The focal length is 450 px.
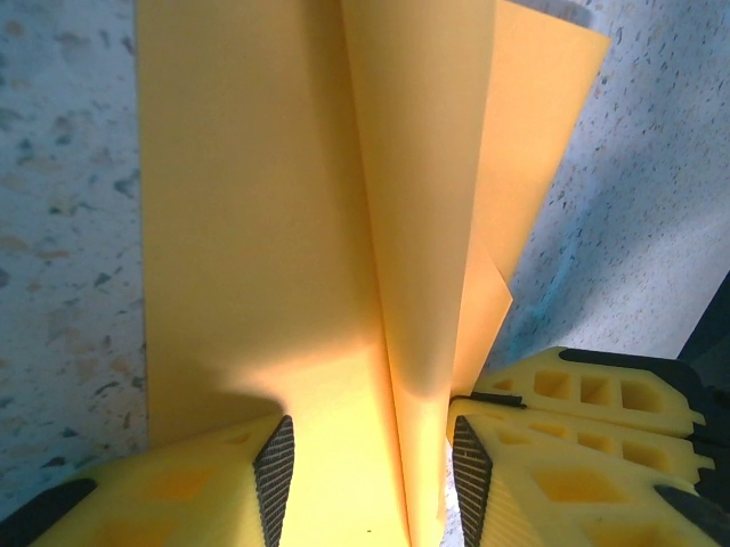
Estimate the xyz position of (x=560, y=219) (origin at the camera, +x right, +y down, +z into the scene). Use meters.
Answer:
(0.061, -0.017, 0.138)

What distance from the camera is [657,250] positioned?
0.239m

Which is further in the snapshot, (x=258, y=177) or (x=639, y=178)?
(x=639, y=178)

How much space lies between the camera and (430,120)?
62 millimetres

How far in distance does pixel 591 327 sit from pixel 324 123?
7.90 inches

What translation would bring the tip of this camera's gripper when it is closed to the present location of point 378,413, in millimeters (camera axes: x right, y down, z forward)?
(2, 3, 23)

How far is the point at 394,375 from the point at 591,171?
0.092 m

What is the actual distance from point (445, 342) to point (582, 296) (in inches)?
4.83

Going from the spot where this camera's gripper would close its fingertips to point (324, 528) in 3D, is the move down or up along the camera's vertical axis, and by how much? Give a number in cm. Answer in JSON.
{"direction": "down", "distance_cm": 3.9}

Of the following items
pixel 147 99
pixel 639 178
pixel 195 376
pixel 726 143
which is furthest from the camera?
pixel 726 143

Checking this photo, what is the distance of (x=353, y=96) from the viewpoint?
6.8cm

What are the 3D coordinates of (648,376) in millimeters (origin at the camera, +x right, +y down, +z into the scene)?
(84, 31, 130)

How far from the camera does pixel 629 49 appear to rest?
0.118 meters

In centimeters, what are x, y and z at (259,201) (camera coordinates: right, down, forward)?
(-1.6, -1.1, 6.6)

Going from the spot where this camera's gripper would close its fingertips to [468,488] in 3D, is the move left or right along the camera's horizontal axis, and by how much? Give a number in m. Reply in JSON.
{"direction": "right", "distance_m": 0.017}

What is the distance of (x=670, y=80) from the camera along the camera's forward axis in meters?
0.146

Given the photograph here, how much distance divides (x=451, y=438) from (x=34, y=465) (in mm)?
100

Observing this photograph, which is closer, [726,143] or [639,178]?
[639,178]

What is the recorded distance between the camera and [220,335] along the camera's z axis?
0.236 ft

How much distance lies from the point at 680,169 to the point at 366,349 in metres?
0.186

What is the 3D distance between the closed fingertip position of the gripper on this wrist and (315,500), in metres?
0.037

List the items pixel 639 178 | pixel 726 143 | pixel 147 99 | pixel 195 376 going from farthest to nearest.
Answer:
pixel 726 143
pixel 639 178
pixel 195 376
pixel 147 99

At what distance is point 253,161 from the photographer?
6.2cm

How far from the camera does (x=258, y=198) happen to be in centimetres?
6.5

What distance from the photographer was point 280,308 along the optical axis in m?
0.078

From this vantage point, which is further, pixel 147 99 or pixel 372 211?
pixel 372 211
